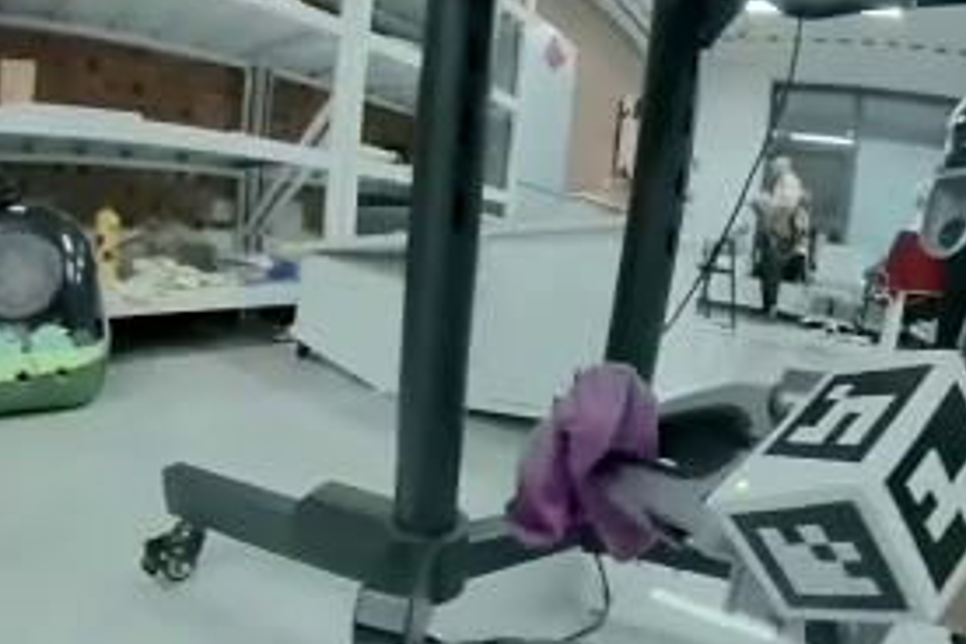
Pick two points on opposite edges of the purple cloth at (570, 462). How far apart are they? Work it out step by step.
Actual size: about 7.2 cm
Edges: (523, 462), (652, 462)
Size in pixels = 652 - 523 = 129 px
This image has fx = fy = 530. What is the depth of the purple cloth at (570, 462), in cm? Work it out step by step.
Depth = focal length * actual size / size in pixels = 530 * 7.2 / 129 = 29.6 cm
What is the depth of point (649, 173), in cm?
41.6
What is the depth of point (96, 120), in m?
1.011
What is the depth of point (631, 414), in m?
0.284
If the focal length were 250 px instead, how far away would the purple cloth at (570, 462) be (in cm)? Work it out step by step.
Depth = focal length * actual size / size in pixels = 250 * 7.2 / 129 = 14.0 cm
